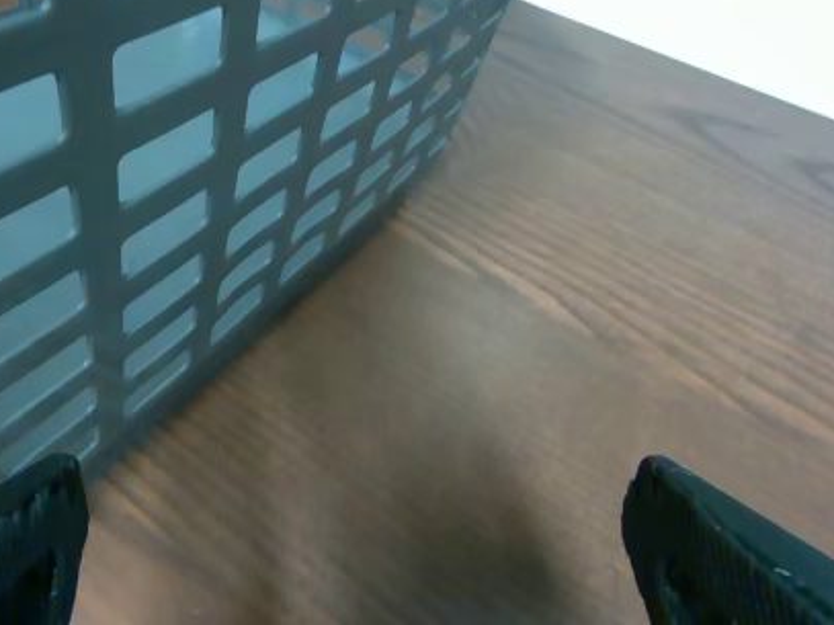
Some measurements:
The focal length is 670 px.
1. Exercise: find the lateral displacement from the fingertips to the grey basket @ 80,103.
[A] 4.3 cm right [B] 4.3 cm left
B
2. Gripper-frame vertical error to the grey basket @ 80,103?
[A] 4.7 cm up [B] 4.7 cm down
A
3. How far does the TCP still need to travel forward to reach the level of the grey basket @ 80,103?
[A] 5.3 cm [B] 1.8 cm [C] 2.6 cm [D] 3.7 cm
D
